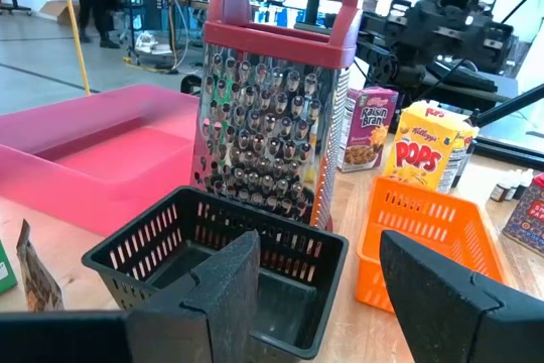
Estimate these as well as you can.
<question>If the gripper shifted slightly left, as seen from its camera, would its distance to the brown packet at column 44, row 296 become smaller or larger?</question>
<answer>smaller</answer>
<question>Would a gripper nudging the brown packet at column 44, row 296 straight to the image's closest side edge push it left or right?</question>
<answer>left</answer>
